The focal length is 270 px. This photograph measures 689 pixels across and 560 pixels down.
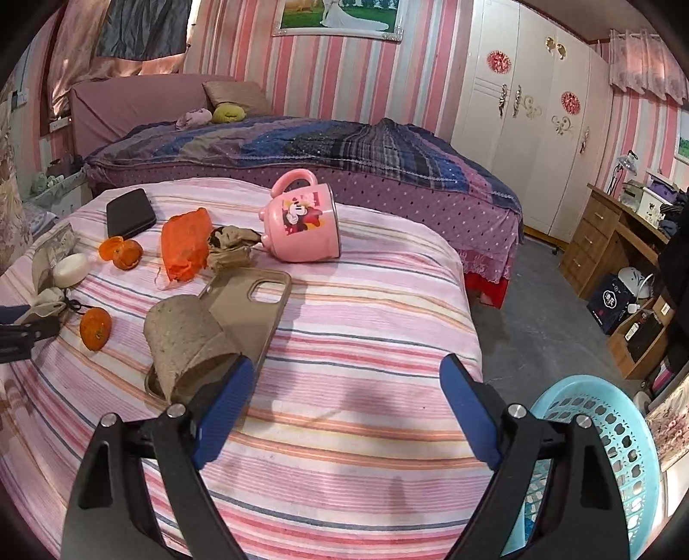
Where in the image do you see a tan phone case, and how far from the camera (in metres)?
[254, 306], 0.212 metres

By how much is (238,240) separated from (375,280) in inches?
5.31

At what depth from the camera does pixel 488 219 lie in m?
0.726

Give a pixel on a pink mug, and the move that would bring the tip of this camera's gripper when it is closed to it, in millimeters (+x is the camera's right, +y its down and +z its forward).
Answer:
(301, 224), offset (-41, -89, 104)

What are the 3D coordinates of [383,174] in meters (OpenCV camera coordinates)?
(0.113, -0.322, 0.739)

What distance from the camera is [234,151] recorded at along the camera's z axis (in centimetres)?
78.5

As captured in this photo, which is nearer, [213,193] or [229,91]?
[213,193]

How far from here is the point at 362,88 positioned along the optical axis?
211.1cm

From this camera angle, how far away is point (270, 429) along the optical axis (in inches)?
5.36

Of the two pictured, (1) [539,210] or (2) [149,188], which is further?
(1) [539,210]

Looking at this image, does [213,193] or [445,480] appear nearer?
[445,480]

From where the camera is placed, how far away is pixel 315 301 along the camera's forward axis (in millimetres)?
225

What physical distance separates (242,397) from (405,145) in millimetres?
1142

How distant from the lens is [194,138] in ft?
2.904

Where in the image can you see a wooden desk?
[611, 241]

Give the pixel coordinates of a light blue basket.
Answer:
(636, 430)

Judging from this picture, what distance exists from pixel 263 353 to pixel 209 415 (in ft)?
0.342

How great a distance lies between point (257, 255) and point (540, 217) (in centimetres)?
257.2

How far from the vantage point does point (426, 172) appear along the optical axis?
2.448 ft

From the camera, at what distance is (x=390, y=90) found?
2077 mm

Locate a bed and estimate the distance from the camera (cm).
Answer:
(301, 146), 80.3 cm

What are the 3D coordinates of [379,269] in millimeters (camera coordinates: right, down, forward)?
(35, -14, 267)
